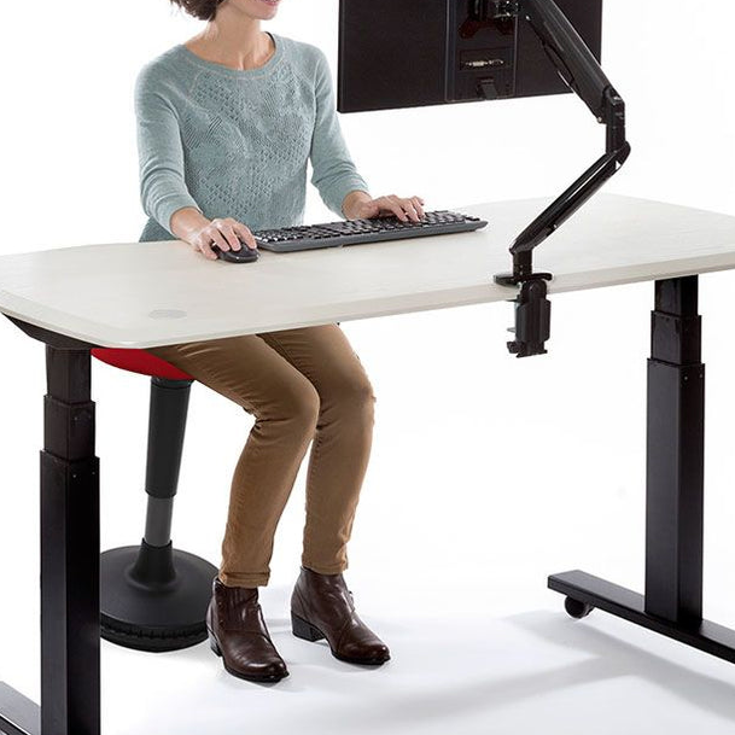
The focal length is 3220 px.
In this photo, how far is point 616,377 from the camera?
26.0ft

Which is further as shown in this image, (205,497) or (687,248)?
(205,497)

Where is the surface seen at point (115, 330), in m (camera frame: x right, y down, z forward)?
(-0.34, -0.05, 4.40)

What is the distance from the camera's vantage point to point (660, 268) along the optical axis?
5.12 metres

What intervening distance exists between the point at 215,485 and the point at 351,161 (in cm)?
149

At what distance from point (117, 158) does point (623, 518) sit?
5.79 ft

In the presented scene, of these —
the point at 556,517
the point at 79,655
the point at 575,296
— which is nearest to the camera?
the point at 79,655

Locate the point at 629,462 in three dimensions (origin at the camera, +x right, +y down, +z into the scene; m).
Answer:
(0.59, 0.21, 7.26)

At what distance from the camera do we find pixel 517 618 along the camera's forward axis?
598 cm

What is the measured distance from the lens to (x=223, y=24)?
5566 mm

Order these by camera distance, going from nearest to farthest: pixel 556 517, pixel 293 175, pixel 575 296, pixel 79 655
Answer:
pixel 79 655
pixel 293 175
pixel 556 517
pixel 575 296

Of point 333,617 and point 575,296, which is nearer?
point 333,617

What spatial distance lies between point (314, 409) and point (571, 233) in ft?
1.77

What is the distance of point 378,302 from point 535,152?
12.3 ft

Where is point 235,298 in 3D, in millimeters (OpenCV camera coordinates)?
(-191, -100, 4687)

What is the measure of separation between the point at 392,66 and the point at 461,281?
16.0 inches

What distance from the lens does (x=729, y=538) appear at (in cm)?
660

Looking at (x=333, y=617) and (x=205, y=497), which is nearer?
(x=333, y=617)

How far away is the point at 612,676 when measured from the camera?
557 centimetres

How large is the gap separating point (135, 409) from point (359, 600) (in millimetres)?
1676

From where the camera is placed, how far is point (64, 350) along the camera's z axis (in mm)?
4704

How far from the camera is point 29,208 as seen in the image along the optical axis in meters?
7.73

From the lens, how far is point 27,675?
5.54 meters
